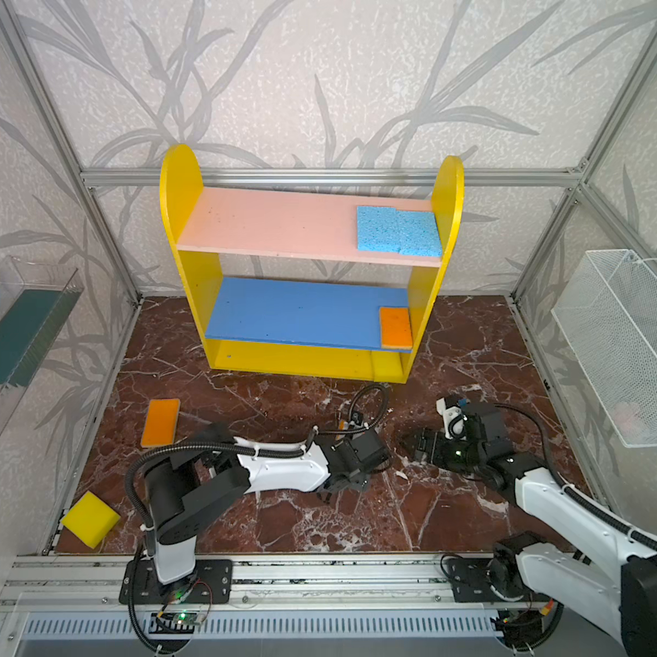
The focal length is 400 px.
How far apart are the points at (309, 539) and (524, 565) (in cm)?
38.2
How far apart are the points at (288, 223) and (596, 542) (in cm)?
67.9
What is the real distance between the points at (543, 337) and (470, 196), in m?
0.475
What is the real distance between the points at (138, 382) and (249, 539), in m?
0.490
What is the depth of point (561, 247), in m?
1.091
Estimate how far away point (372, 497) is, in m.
0.857
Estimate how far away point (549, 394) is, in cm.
103.7
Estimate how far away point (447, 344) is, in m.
1.123
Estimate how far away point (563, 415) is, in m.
1.019
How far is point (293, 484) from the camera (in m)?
0.590
